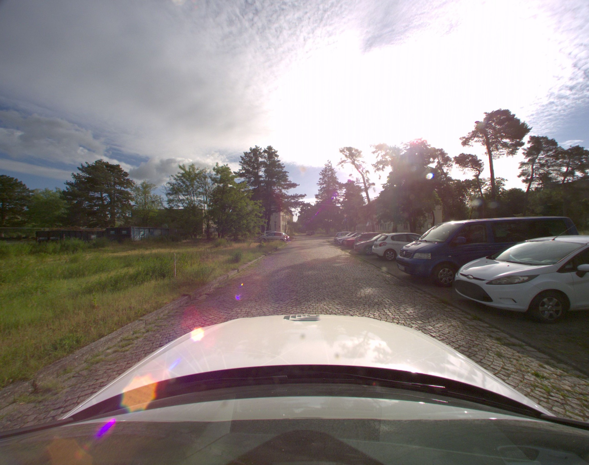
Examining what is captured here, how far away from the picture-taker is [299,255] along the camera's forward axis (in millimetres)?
13790

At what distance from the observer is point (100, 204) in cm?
5020

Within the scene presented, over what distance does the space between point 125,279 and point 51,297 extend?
1.31m

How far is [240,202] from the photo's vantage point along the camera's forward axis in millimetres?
29058

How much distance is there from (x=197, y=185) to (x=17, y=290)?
22396 mm

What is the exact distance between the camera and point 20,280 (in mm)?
6273

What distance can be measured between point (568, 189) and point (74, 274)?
6867 cm

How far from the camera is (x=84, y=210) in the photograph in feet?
158

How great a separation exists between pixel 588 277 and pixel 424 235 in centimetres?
416

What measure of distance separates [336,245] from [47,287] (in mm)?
22100

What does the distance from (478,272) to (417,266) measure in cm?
195

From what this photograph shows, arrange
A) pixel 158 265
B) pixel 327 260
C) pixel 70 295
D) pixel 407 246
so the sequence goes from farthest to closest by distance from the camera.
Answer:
pixel 327 260
pixel 407 246
pixel 158 265
pixel 70 295

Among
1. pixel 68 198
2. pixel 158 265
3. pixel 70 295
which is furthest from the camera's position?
pixel 68 198

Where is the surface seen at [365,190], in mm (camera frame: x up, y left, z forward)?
(8174, -13756, 45120)

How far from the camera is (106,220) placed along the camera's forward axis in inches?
1997

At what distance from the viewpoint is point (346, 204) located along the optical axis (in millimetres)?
63361

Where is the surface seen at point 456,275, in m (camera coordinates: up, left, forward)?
(-1.01, -3.64, 5.09)

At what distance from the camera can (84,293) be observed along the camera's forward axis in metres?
5.08

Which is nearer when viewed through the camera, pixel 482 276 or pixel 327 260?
pixel 482 276

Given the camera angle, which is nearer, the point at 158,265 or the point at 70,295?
the point at 70,295

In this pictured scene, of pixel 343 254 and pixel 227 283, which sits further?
pixel 343 254

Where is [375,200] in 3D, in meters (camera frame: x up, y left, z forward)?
(4.24, -10.61, 30.56)

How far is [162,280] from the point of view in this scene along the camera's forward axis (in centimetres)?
632
